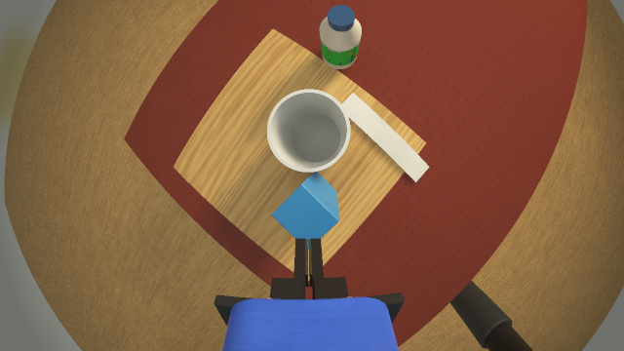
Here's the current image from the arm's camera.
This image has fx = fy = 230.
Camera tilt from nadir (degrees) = 7°
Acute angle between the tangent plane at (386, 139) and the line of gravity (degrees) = 90°
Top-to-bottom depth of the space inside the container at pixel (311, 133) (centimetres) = 10.1cm
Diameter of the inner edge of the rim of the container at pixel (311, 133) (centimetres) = 7.7cm
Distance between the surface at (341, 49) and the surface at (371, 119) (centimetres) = 11.0cm
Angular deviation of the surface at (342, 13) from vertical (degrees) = 90°
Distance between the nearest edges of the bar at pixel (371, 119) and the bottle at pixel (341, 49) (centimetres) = 4.0cm
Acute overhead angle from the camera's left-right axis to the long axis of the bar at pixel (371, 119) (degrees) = 42°
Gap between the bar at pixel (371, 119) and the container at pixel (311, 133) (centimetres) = 1.5cm
